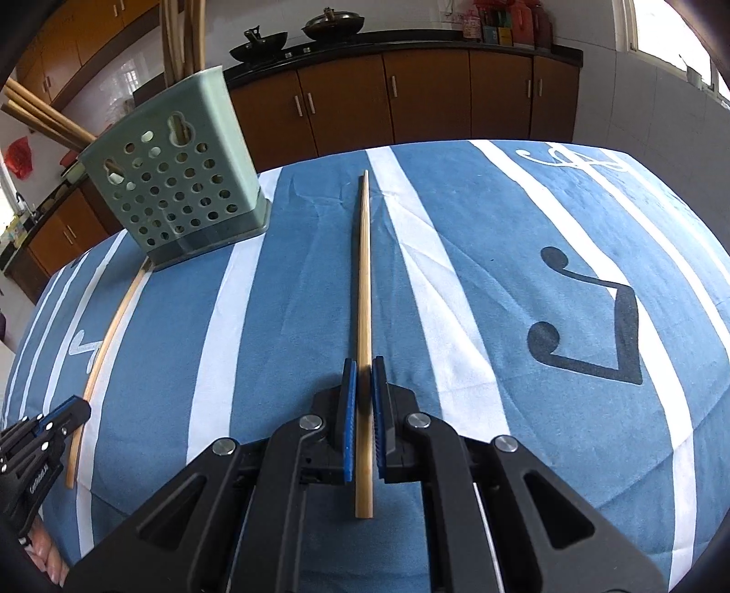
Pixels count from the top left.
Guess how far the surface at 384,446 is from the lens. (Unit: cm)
Roughly 7.3 cm from the viewpoint.

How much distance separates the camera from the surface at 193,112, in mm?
That's 132 mm.

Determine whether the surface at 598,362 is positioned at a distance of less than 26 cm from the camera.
Yes.

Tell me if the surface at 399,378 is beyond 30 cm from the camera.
No.

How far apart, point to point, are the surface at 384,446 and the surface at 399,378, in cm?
5.7 cm

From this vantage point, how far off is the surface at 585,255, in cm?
16.0 cm.

